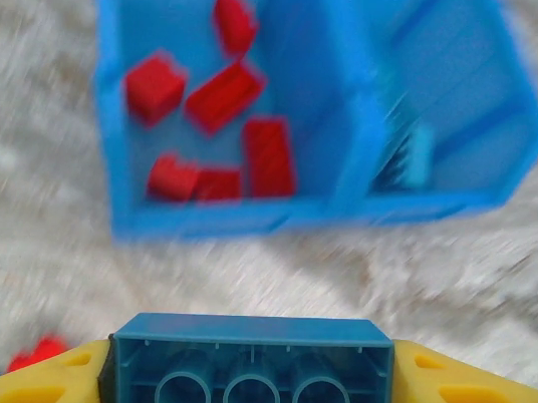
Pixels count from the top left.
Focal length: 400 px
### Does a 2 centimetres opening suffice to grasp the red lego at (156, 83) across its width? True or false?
False.

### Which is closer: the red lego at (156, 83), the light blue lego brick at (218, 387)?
The light blue lego brick.

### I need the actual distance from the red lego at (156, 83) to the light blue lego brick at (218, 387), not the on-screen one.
25.2 centimetres.

